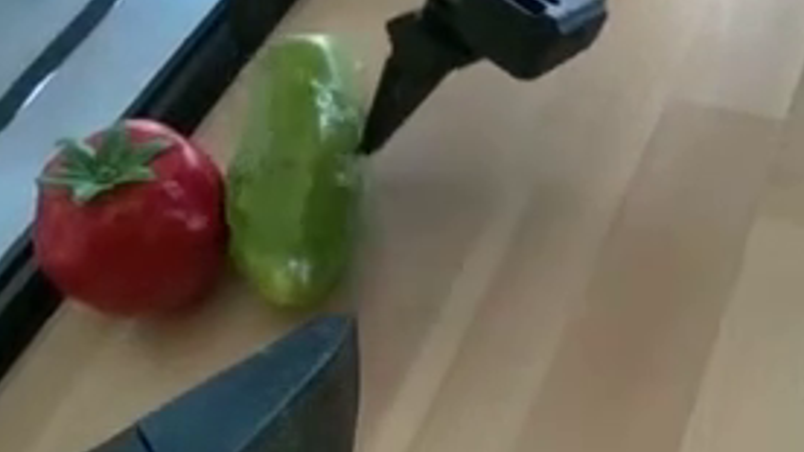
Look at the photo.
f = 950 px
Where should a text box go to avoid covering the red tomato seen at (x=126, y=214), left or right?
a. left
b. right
b
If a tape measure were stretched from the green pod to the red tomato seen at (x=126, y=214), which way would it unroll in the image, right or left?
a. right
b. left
b
